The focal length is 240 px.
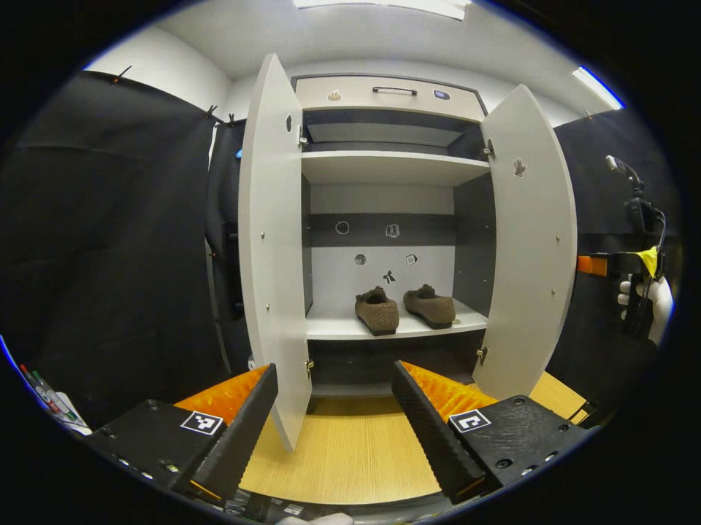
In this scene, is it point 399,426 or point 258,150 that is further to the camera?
point 399,426

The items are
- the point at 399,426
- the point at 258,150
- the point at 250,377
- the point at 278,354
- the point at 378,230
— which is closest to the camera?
the point at 250,377

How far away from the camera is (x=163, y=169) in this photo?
65.4cm

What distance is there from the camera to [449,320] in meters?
0.48

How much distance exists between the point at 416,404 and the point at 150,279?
3.198 ft

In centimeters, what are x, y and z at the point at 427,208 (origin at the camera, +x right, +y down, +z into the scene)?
(24.8, -19.5, 70.2)

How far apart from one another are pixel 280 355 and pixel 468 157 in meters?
0.72

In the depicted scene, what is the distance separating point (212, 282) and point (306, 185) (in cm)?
82.2

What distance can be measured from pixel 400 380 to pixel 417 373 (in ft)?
0.04

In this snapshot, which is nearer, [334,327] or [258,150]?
[258,150]

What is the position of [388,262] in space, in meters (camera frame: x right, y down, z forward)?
(0.116, -0.001, 0.709)

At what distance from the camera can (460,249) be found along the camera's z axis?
678 mm

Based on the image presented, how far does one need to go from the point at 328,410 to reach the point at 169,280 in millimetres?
827

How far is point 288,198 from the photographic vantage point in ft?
1.21

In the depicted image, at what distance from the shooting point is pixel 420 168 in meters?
0.50

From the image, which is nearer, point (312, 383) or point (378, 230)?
point (312, 383)

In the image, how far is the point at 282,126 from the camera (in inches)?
12.31

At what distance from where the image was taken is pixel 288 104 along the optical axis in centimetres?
33.3

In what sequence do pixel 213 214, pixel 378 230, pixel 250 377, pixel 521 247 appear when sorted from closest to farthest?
1. pixel 250 377
2. pixel 521 247
3. pixel 378 230
4. pixel 213 214

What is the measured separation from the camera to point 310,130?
570 mm

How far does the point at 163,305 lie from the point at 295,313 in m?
0.73

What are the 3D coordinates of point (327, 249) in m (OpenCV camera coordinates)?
(-0.069, -0.046, 0.695)

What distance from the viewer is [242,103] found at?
116.1cm
